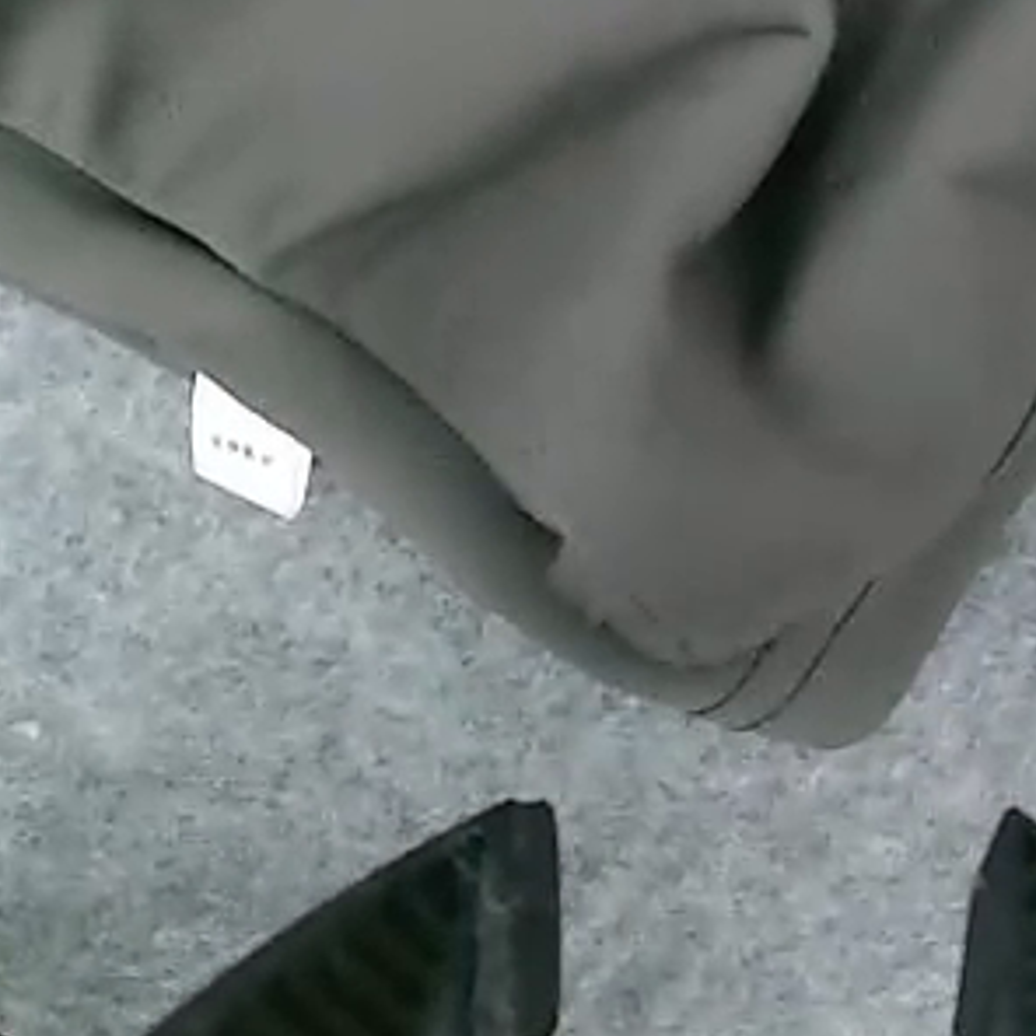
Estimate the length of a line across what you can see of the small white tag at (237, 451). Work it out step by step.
Actual size ≈ 1.7 cm
Edges: (190, 418), (307, 501)
Size in the image = sqrt((307 - 190)^2 + (501 - 418)^2) = 143 px
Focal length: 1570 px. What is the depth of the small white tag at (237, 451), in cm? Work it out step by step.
Distance from the camera = focal length * actual size / size in the image = 1570 * 1.7 / 143 = 18.7 cm
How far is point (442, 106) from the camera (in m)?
0.174
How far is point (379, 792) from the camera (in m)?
0.208
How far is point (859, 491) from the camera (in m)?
0.183
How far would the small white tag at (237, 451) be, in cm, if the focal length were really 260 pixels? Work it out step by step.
Distance from the camera = focal length * actual size / size in the image = 260 * 1.7 / 143 = 3.1 cm
